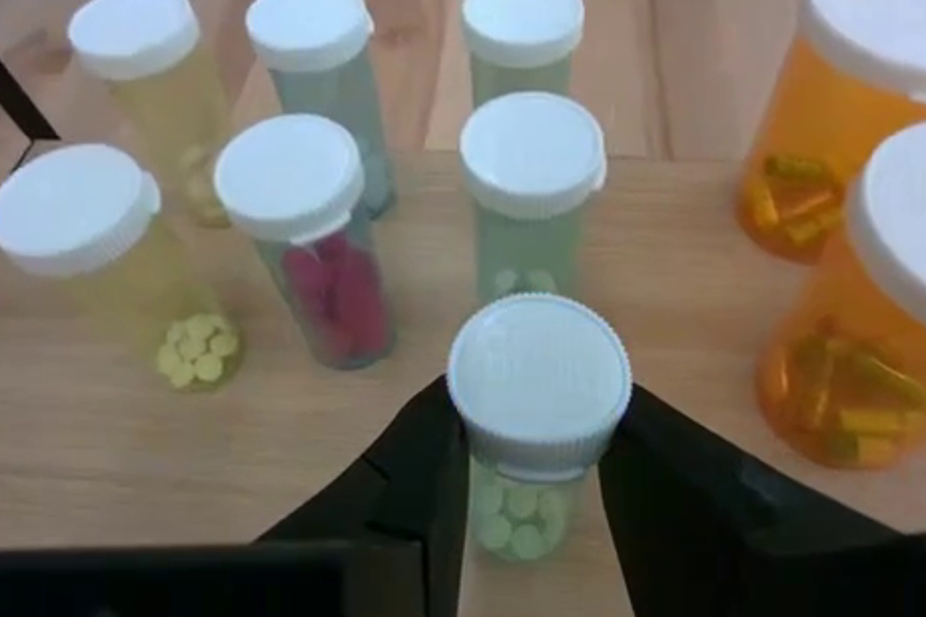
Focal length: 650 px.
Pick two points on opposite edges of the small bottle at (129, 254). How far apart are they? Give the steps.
Real span ≈ 6.4 cm
Opposite edges: (21, 170), (243, 343)
Span in the image = √((243 - 21)² + (343 - 170)²) = 281 px
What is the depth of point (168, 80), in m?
0.145
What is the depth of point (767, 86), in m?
0.281
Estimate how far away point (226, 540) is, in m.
0.142
